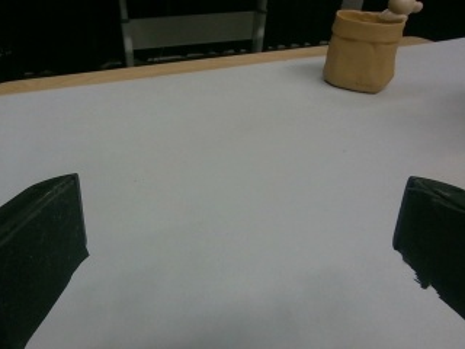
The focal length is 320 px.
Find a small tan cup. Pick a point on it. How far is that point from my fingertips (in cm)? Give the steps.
Where the fingertips would meet: pixel (237, 192), depth ≈ 11.2 cm
Small tan cup: pixel (359, 63), depth ≈ 36.6 cm
Forward = object depth - fingertip depth = 36.6 - 11.2 = 25.4 cm
Right of the fingertips ≈ 16.7 cm
Down from the fingertips ≈ -13.6 cm
Distance = √(forward² + right² + down²) = √(25.4² + 16.7² + (-13.6)²) = 33.3 cm
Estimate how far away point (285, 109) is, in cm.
34.4
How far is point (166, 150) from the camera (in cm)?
27.8
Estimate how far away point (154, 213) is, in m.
0.219
